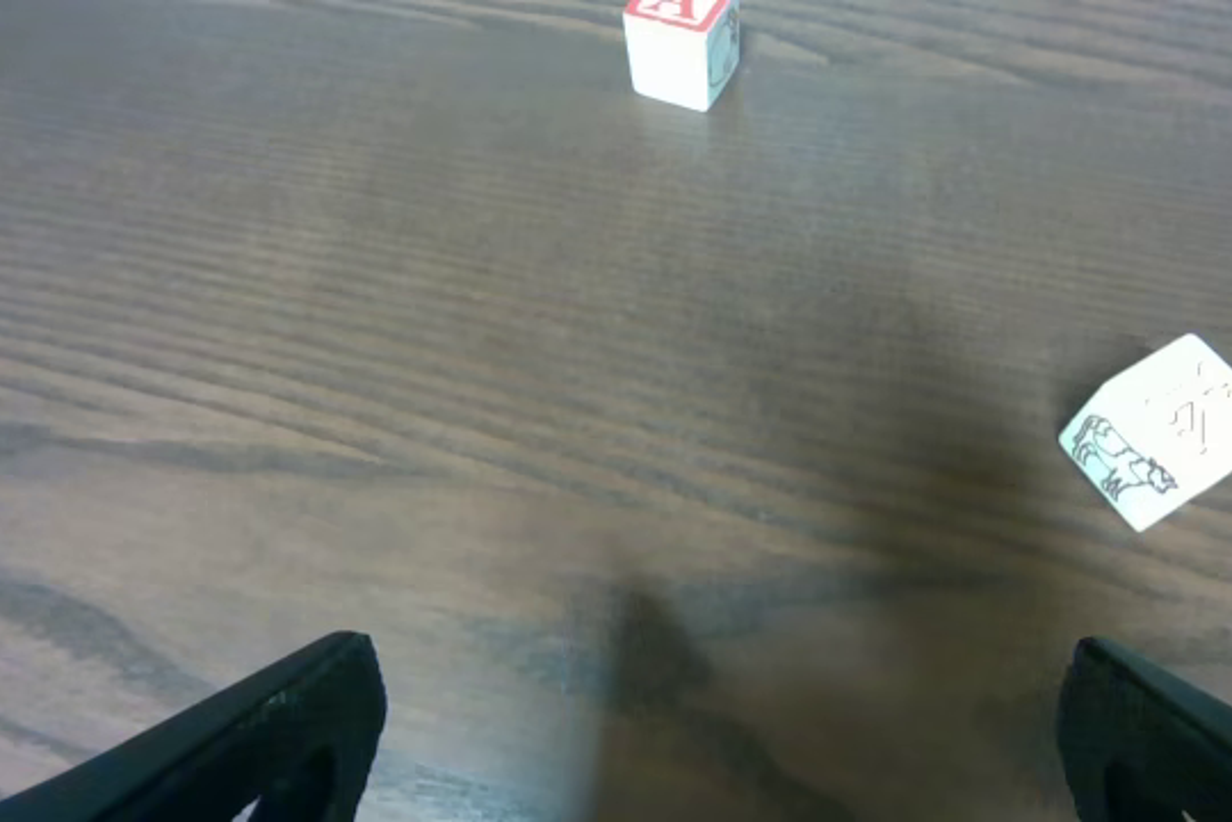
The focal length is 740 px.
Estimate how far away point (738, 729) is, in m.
0.17
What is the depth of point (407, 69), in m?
0.28
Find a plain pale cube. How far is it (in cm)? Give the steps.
Position in the image: (685, 44)
Edges: (628, 55), (738, 55)
Size in the image = 738 - 628 = 110 px
True size ~ 3.8 cm
Depth = focal length * true size / size in the image = 740 * 3.8 / 110 = 25.6 cm
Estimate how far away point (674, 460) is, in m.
0.20
